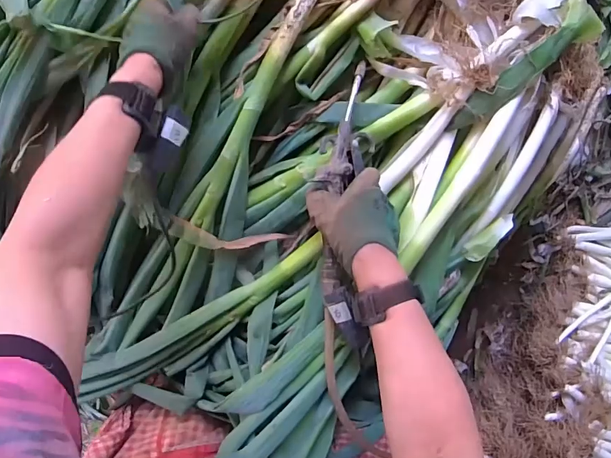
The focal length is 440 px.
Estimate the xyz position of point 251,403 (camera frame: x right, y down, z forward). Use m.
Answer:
(-0.059, 0.219, 0.519)

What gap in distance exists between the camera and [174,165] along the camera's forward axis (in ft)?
1.779

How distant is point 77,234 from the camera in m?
0.277

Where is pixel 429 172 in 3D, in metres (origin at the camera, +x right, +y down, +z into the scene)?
(0.158, -0.066, 0.535)

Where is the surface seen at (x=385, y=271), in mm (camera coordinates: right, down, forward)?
(80, 43, 433)

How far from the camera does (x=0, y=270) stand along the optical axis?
0.230 m

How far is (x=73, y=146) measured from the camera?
0.952 feet

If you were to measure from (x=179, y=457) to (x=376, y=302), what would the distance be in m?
0.351

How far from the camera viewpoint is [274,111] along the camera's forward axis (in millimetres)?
550

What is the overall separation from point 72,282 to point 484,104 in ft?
1.605

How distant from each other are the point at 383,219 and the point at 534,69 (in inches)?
11.45

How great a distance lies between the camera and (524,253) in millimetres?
1075

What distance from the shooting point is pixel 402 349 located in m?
0.399

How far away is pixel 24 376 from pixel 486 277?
1.139 m

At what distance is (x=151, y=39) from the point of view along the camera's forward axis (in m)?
0.370

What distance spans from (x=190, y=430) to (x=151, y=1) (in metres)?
0.561

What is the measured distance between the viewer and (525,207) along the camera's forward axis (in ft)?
2.306
